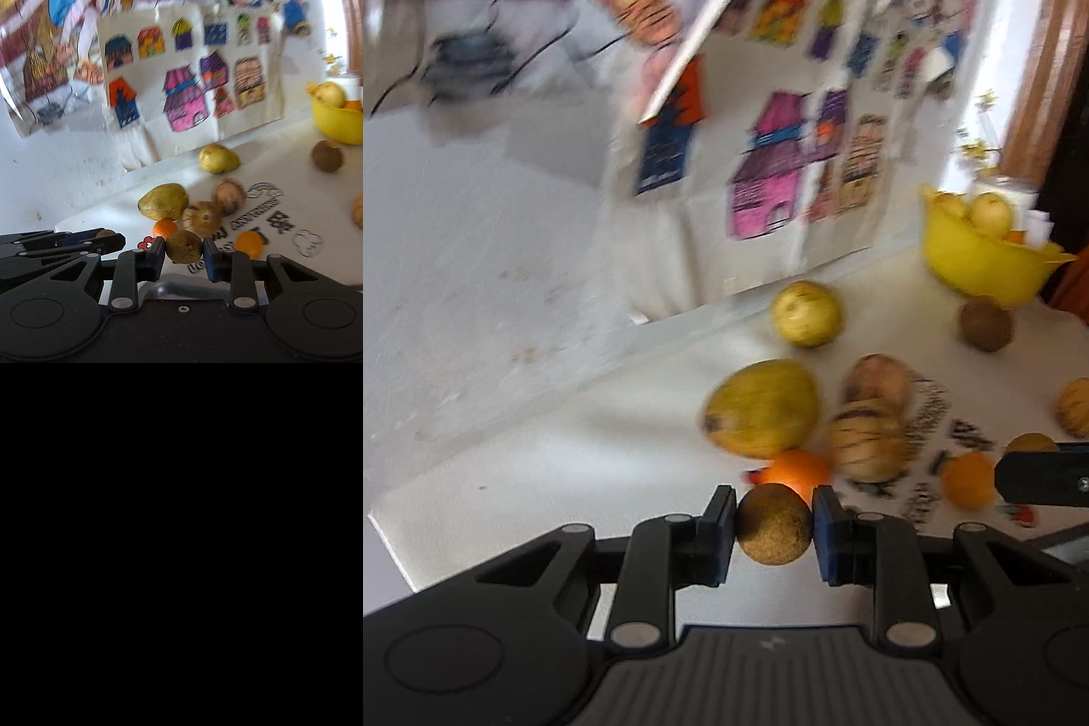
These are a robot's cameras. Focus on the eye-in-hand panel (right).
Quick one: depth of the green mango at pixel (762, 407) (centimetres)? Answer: Roughly 23.5 centimetres
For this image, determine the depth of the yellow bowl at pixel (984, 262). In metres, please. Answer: Roughly 0.472 metres
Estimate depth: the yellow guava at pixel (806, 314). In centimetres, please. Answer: Roughly 33.8 centimetres
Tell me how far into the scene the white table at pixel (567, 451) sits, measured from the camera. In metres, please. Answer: Roughly 0.241 metres
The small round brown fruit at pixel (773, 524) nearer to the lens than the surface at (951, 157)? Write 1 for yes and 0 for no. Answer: 1
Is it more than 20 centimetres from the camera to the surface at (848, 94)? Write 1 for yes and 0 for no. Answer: 1
